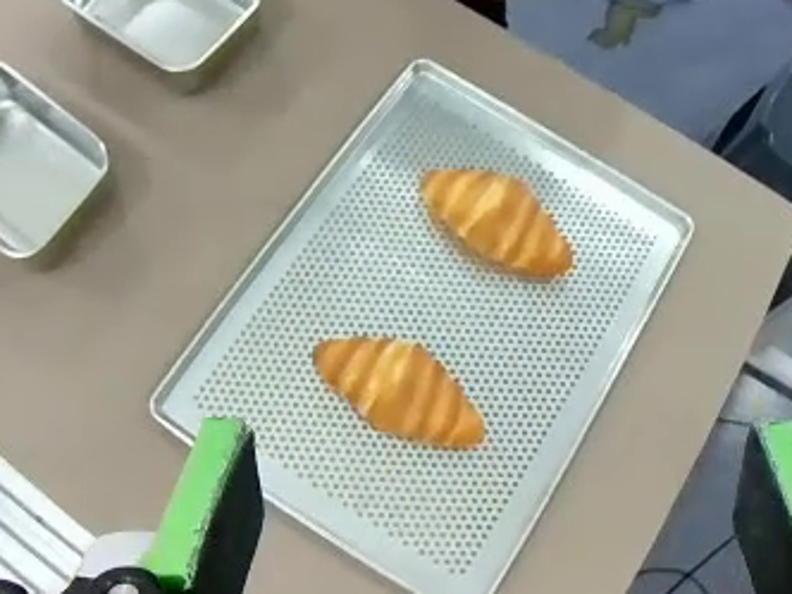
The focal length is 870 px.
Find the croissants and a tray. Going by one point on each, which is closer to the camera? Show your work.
Croissants: pixel (401, 390), depth ≈ 63.9 cm
Tray: pixel (552, 361), depth ≈ 71.6 cm
Comparison: 63.9 < 71.6
Closer: croissants
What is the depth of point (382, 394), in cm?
63.8
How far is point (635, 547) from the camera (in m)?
0.661
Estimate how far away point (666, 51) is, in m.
1.997
